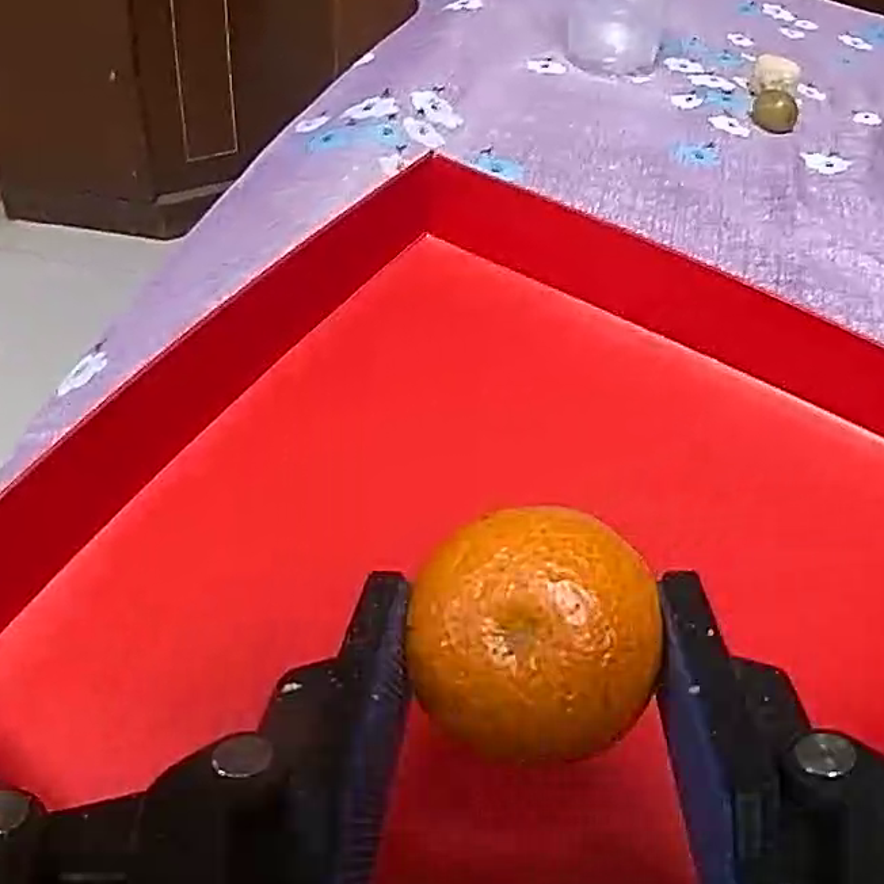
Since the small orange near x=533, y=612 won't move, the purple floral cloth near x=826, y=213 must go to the left in the image to meet it.
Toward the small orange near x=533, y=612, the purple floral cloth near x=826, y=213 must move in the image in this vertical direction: down.
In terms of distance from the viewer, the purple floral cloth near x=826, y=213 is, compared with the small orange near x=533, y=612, farther.
